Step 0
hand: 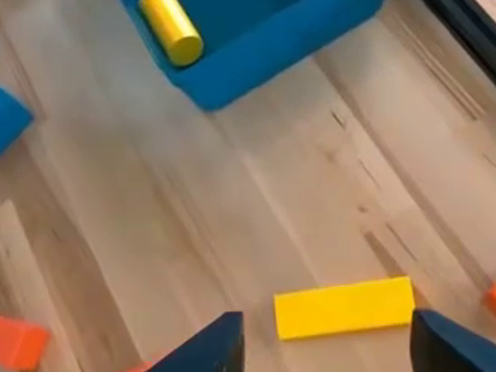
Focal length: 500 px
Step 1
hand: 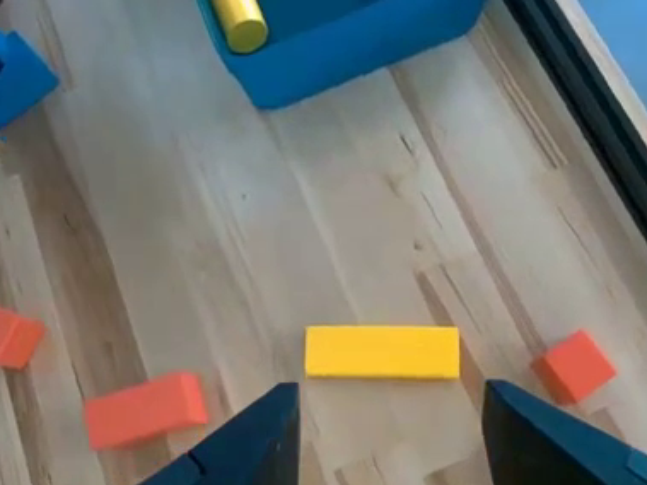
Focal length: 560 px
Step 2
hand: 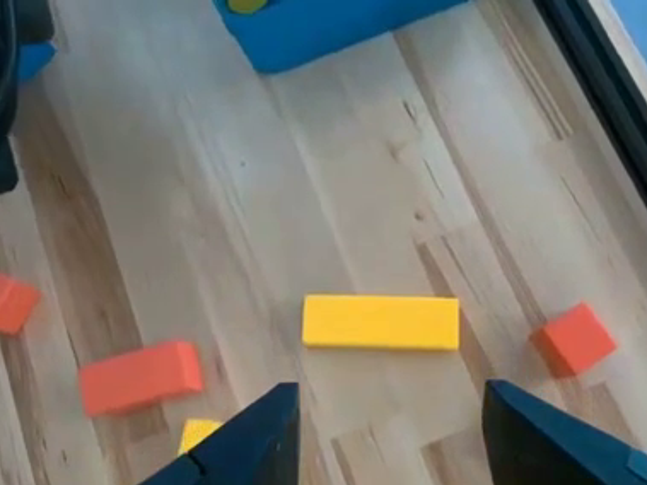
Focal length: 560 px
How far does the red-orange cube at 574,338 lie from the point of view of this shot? roughly 29.7 cm
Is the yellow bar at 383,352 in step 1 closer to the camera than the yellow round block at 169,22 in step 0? yes
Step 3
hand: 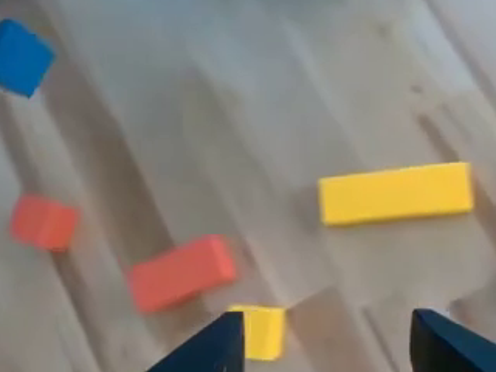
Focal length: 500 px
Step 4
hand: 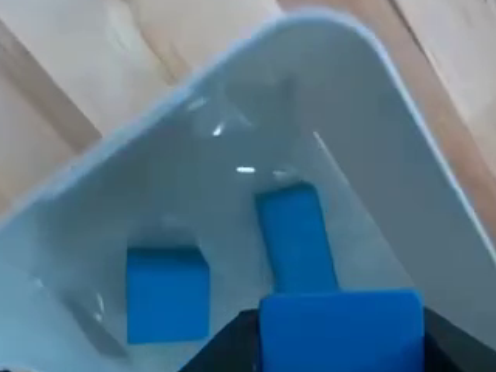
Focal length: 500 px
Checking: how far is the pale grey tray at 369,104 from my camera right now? roughly 16.3 cm
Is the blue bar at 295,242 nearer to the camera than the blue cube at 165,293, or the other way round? the blue cube
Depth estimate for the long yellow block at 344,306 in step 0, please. roughly 32.7 cm
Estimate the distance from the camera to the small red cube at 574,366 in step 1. roughly 30.0 cm
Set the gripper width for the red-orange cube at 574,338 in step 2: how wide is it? roughly 3.6 cm
